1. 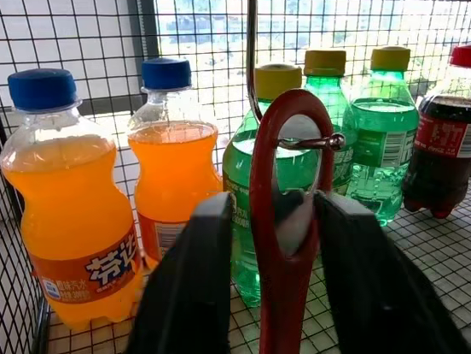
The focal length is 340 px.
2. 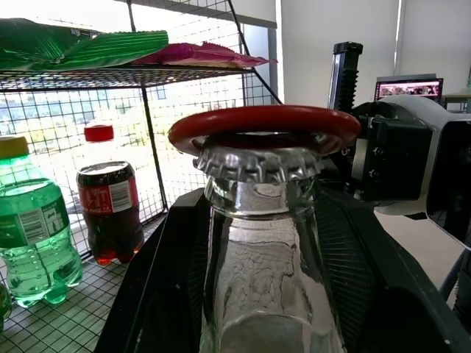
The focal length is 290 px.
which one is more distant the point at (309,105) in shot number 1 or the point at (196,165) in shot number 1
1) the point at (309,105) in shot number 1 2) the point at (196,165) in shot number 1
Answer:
2)
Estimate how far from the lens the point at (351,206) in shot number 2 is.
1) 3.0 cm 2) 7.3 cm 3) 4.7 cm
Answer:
2)
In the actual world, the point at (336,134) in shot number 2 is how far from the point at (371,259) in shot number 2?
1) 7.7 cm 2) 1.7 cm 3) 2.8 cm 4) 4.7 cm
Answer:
3)
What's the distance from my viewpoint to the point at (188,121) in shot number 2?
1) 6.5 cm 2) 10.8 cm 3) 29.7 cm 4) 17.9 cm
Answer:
1)
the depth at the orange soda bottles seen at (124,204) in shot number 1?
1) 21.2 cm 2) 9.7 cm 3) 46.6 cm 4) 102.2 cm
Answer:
1)
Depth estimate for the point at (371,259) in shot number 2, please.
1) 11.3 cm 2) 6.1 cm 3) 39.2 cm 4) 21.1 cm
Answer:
2)
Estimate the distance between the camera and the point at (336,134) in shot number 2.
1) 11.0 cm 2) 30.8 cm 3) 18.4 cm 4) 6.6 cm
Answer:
4)
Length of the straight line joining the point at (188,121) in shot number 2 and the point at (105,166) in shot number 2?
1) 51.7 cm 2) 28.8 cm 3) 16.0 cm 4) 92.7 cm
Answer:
2)
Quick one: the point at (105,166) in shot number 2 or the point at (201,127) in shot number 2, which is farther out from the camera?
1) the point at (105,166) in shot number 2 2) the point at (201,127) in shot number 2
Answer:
1)
